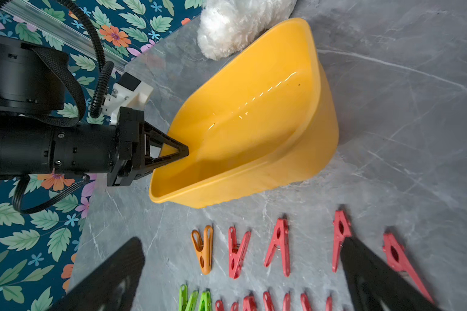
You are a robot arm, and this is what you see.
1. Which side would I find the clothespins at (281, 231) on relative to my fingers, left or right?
Right.
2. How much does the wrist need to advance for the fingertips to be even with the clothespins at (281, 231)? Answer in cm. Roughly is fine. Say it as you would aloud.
Ten centimetres.
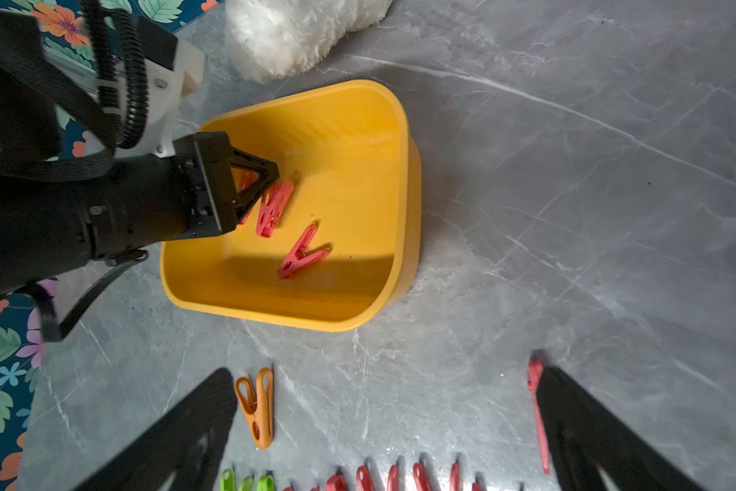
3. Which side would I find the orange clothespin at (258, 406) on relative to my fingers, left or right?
Left.
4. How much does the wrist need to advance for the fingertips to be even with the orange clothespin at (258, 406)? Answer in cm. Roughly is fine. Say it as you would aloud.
Eleven centimetres.
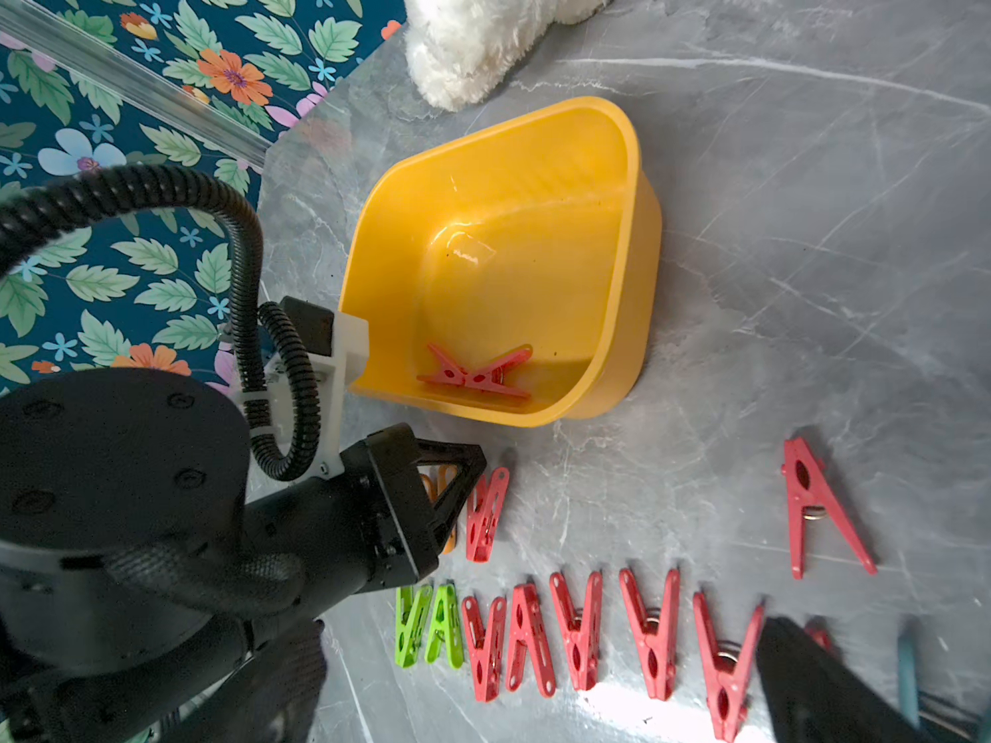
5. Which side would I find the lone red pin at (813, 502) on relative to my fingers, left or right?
Right.
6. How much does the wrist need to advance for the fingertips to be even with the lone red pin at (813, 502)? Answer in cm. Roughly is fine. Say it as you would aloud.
Nine centimetres.
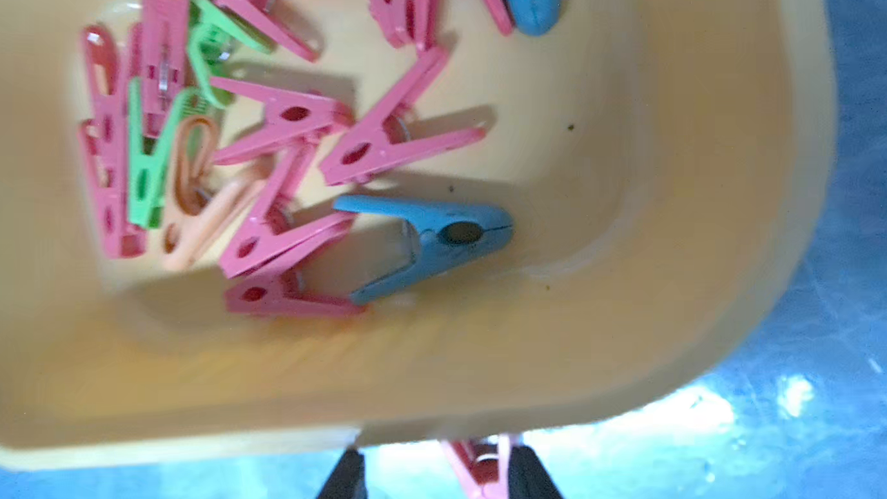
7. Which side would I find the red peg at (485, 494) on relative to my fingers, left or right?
Right.
